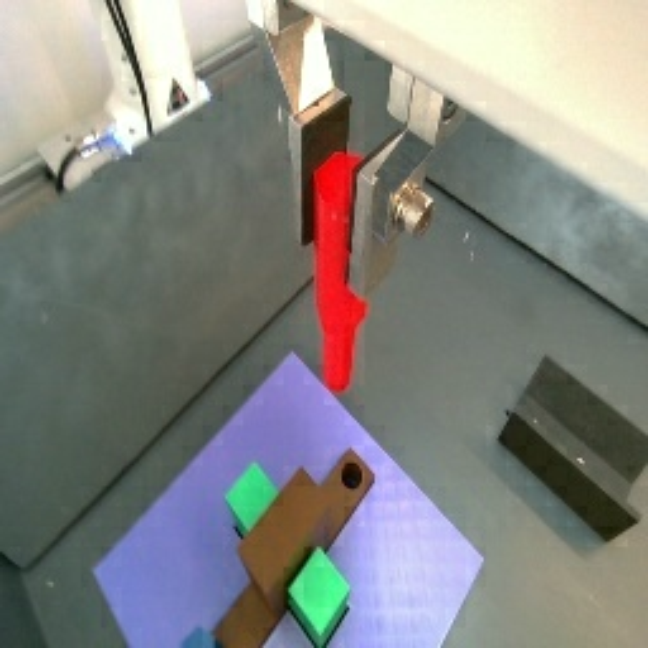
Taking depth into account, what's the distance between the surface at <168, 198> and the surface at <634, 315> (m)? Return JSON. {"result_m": 0.58}
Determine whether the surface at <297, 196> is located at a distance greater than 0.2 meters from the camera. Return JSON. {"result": false}
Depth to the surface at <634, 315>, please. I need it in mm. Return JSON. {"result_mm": 501}
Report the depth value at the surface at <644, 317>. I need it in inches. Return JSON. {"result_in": 20}
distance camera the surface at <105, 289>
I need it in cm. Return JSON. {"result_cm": 40}
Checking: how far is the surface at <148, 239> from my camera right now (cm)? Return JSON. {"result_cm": 42}
